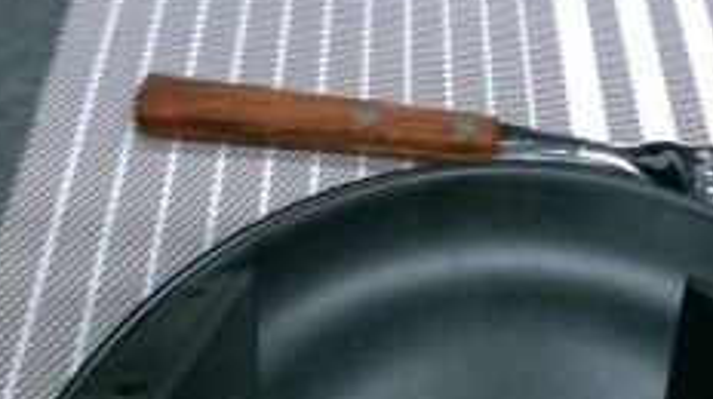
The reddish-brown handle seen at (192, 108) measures 1.4 cm across.
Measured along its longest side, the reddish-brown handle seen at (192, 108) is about 9.8 cm.
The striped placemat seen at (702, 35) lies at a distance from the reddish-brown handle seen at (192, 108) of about 17.2 cm.
